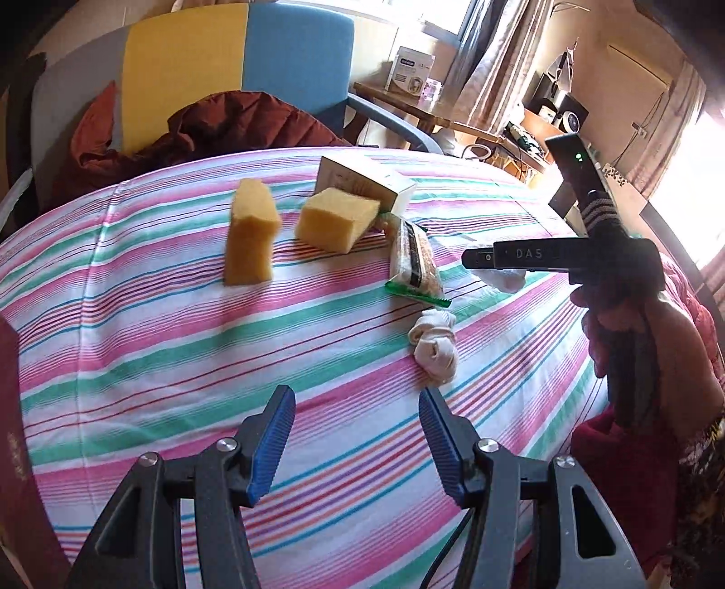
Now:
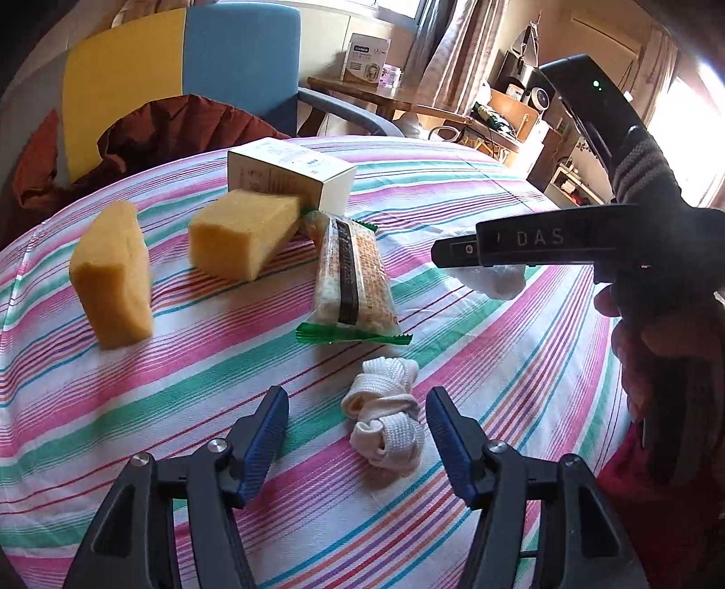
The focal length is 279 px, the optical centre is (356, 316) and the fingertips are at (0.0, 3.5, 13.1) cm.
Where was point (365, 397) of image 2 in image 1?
[426, 328]
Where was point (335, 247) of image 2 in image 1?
[406, 238]
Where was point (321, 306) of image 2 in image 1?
[400, 273]
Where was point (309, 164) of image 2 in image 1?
[386, 177]
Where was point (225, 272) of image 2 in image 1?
[325, 245]
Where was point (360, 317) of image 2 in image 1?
[422, 284]
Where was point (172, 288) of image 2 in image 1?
[281, 250]
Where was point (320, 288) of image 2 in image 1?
[399, 263]
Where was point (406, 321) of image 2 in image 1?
[445, 294]
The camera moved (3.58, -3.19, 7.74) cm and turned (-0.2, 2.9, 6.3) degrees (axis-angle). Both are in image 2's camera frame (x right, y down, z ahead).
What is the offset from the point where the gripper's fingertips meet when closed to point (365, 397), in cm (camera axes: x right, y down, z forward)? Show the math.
Same point in image 1: (426, 328)
Lens distortion: small
Without the rotation = (426, 328) rotated by (0.2, -2.9, -6.3) degrees = (412, 320)
Shift in y = 320 − 397 = -77 px
Pixels from centre = 320 − 316 = 4 px
Depth = (focal length × move down − pixels from centre × move ahead) / shift = (279 × (-3.19) − 4 × 7.74) / (-77) = (-890.01 − 30.96) / (-77) = -920.97 / (-77) = 12.0 cm
Right of the camera = (x − centre x) × depth / focal length = (365 − 356) × 12.0 / 279 = 0.4 cm
Down from the camera = (y − centre y) × depth / focal length = (397 − 316) × 12.0 / 279 = 3.5 cm
Offset = (right, down, depth) − fingertips = (0.4, 3.5, 12.0) − (0.0, 3.5, 13.1) = (0.4, 0.0, -1.1) cm
Between the fingers? yes
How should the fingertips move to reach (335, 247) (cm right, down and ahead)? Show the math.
Same point in image 1: (406, 238)
Lens distortion: small
Without the rotation = (406, 238) rotated by (0.2, -2.9, -6.3) degrees = (383, 233)
Shift in x = 383 − 335 = 48 px
Pixels from centre = 383 − 356 = 27 px
Depth = (focal length × move right − pixels from centre × move ahead) / shift = (279 × 3.58 − 27 × 7.74) / 48 = (998.82 − 208.98) / 48 = 789.84 / 48 = 16.5 cm
Right of the camera = (x − centre x) × depth / focal length = (335 − 356) × 16.5 / 279 = -1.2 cm
Down from the camera = (y − centre y) × depth / focal length = (247 − 316) × 16.5 / 279 = -4.1 cm
Offset = (right, down, depth) − fingertips = (-1.2, -4.1, 16.5) − (0.0, 3.5, 13.1) = (-1.2, -7.6, 3.4) cm
Between the fingers? no
